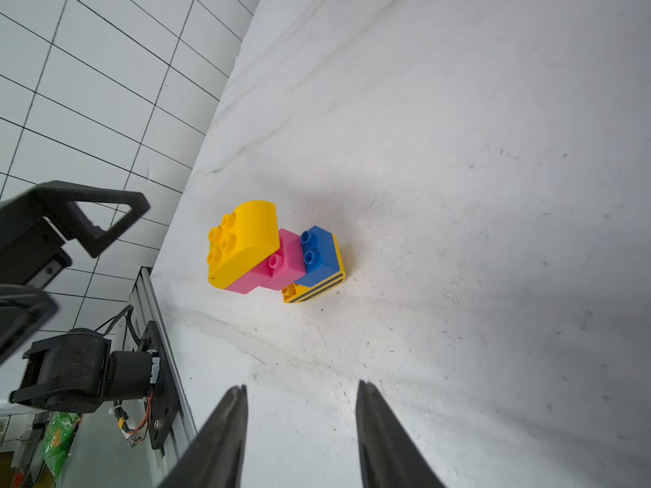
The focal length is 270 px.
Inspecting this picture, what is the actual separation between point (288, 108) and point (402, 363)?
306 millimetres

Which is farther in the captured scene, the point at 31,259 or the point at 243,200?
the point at 243,200

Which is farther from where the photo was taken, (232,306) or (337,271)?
(232,306)

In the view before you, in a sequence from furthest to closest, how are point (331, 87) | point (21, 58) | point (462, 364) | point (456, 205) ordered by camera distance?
point (21, 58)
point (331, 87)
point (456, 205)
point (462, 364)

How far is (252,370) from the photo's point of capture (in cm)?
26.6

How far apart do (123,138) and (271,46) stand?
13.71 inches

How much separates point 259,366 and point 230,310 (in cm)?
8.6

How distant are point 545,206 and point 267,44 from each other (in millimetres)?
474

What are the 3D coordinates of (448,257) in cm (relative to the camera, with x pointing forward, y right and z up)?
(17.3, 7.3, -0.8)

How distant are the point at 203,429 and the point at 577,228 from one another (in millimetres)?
172

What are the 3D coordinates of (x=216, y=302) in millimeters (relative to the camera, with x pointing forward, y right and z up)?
(346, -144, -72)

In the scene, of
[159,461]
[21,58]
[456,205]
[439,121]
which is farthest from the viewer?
[21,58]

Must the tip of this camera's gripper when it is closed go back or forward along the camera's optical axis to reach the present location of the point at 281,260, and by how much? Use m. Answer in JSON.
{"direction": "forward", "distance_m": 0.085}

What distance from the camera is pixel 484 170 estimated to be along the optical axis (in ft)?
0.565

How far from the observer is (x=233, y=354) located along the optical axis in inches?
11.57

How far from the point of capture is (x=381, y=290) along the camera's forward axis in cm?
19.7

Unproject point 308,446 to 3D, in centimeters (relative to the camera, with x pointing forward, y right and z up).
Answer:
(20.3, -1.4, -14.0)

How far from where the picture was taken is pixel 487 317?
0.500 feet

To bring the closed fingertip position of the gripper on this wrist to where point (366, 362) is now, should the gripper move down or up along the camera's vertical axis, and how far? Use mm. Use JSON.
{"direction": "down", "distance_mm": 25}

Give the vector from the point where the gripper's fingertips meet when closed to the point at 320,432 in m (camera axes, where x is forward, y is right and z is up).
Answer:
(0.105, 0.003, -0.077)

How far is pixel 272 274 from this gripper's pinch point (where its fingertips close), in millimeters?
100

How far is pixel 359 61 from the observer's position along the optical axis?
0.278 meters

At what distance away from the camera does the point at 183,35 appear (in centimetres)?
53.8

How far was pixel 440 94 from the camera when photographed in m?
0.206

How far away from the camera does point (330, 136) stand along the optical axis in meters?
0.278

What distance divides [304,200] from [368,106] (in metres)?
0.100

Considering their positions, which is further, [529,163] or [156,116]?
[156,116]
